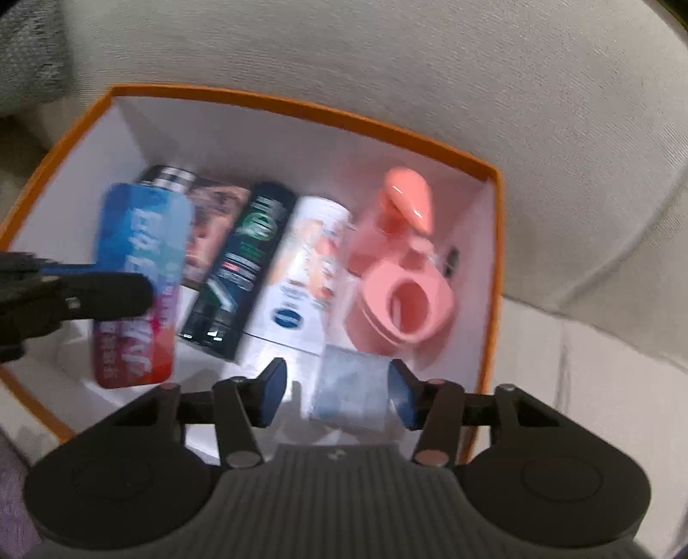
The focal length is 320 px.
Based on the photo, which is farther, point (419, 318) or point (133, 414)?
point (419, 318)

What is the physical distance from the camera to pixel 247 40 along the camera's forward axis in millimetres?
153

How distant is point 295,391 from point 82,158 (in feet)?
0.79

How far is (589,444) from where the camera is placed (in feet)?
0.16

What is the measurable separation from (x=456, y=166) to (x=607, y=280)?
0.694 ft

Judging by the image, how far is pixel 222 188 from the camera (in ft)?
0.81

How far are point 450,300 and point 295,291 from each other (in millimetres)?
113

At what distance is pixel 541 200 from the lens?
19.5 centimetres

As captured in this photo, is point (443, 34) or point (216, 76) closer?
point (443, 34)

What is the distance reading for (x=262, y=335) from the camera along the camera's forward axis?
221 mm

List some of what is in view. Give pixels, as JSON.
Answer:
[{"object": "small blurred grey-blue packet", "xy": [348, 396]}]

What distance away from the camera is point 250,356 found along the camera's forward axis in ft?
0.71

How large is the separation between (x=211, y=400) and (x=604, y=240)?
0.971 ft

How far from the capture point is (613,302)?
248 millimetres

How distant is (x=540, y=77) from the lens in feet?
0.43

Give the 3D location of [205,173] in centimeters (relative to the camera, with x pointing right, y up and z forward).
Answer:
(-12.0, 10.4, 24.8)

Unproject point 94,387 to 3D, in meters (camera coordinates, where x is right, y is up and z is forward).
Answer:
(-0.206, -0.078, 0.198)

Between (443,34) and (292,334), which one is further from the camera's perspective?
(292,334)
